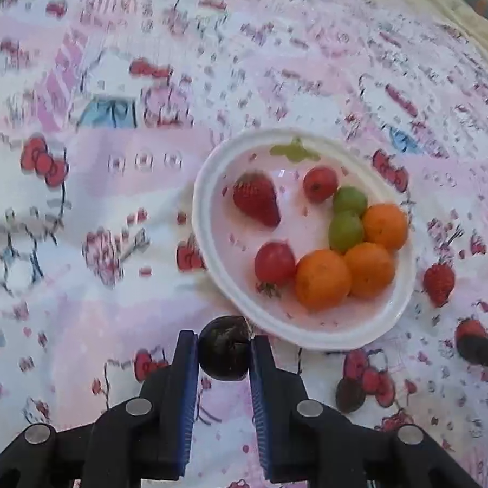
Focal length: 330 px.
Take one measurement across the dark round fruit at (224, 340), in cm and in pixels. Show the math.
True size: about 2.4 cm
Edge pixels: (224, 316), (224, 381)
Size in pixels = 381 - 316 = 65 px
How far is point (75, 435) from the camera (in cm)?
6.7
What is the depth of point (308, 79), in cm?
35.0
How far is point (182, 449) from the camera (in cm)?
6.5
